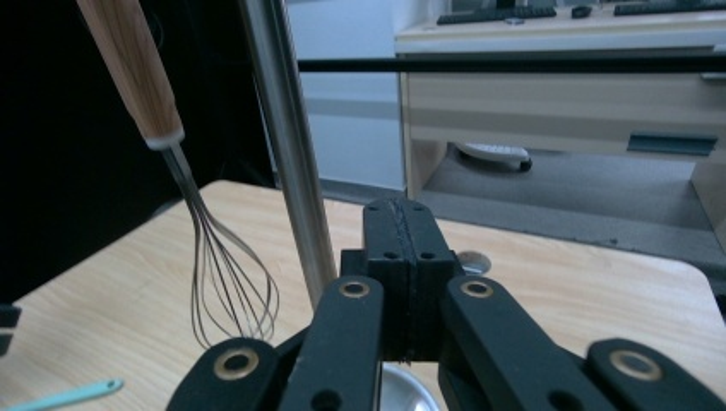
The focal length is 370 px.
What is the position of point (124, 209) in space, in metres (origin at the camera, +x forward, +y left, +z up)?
(1.567, 1.009, -0.020)

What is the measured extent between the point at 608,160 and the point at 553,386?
219.1cm

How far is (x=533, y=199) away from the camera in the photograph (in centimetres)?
164.1

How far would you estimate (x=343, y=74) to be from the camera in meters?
1.540

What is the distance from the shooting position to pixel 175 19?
1.396 metres

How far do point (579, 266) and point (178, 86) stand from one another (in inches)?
65.07

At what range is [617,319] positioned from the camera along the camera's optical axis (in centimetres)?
38.1

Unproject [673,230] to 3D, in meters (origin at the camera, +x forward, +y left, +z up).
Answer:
(1.361, -1.148, -0.093)

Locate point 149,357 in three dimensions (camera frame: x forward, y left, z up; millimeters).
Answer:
(405, 233, -167)

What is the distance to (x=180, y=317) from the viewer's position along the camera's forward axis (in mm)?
453

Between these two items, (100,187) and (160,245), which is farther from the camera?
(100,187)

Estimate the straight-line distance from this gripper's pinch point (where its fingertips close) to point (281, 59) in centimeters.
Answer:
8.8

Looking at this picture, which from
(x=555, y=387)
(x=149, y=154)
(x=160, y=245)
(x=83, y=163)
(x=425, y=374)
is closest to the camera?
(x=555, y=387)

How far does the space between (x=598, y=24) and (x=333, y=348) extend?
139.2 cm

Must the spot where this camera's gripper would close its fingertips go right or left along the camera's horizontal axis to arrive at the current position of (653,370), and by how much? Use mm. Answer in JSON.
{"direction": "right", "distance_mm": 32}

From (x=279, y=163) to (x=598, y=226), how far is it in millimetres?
1577

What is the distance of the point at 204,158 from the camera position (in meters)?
1.780

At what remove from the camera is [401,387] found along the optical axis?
0.337 meters

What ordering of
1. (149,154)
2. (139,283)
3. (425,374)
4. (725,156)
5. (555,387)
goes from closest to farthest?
(555,387) → (425,374) → (139,283) → (725,156) → (149,154)

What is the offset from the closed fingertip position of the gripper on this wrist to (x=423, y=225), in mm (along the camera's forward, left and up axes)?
(-16, -7, 1)

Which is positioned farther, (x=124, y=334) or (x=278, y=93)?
(x=124, y=334)

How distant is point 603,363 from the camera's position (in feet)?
0.176

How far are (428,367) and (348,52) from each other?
1.360 meters

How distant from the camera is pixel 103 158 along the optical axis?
144.7 cm

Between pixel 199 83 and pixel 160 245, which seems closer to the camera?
pixel 160 245

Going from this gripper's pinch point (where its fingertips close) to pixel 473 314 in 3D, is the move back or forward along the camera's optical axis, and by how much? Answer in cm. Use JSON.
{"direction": "back", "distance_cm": 4.9}

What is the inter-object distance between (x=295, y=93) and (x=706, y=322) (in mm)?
455
